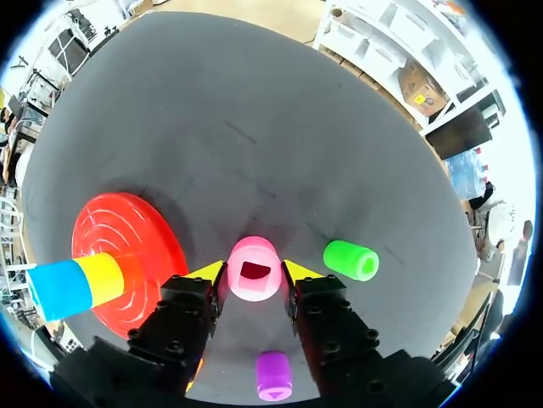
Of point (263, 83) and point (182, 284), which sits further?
point (263, 83)

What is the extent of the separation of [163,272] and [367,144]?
0.238 meters

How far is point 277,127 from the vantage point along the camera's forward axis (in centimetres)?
16.6

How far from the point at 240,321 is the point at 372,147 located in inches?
9.05

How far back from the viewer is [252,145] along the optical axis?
0.163 m

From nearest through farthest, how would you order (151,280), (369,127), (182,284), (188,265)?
1. (182,284)
2. (151,280)
3. (188,265)
4. (369,127)

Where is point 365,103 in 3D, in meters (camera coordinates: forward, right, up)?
(0.175, 0.132, 0.120)

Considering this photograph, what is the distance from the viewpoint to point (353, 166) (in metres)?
0.164

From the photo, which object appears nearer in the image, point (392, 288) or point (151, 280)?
point (151, 280)

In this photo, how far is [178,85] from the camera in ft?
0.558

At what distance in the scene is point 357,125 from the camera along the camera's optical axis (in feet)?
0.559

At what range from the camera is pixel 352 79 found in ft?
0.590

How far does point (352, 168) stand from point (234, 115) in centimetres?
13.1

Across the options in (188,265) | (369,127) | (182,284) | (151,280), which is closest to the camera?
(182,284)

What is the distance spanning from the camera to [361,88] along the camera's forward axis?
7.02 inches

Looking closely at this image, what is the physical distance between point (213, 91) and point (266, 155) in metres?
0.099

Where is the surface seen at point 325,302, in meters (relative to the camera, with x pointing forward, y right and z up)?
(0.066, 0.029, -0.046)

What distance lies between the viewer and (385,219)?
159 millimetres

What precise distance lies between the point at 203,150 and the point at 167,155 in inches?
1.52

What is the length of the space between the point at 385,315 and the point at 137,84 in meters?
0.451

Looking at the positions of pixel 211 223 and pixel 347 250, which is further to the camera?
pixel 211 223

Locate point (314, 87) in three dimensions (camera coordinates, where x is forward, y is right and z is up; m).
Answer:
(0.174, 0.063, 0.130)

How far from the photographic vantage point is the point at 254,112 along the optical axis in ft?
0.549
